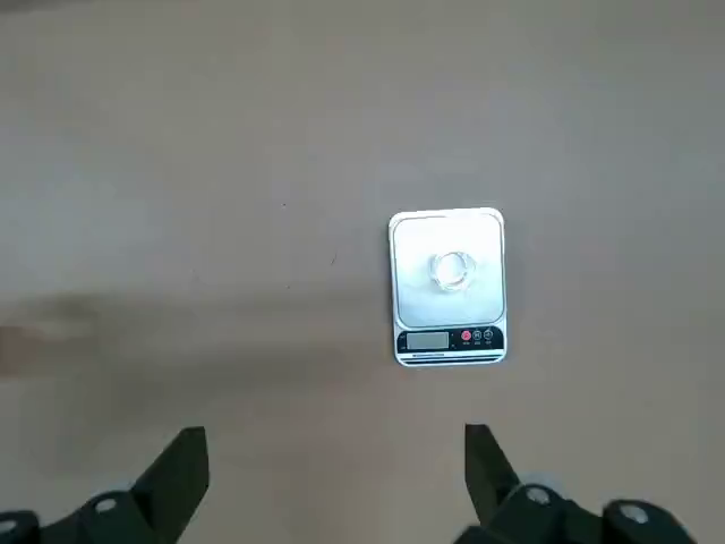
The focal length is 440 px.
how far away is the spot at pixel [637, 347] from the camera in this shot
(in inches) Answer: 22.8 inches or so.
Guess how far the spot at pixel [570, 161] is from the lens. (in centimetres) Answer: The depth is 56.7 centimetres.
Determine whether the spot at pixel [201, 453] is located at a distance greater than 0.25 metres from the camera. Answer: Nope
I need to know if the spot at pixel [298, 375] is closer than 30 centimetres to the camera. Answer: Nope
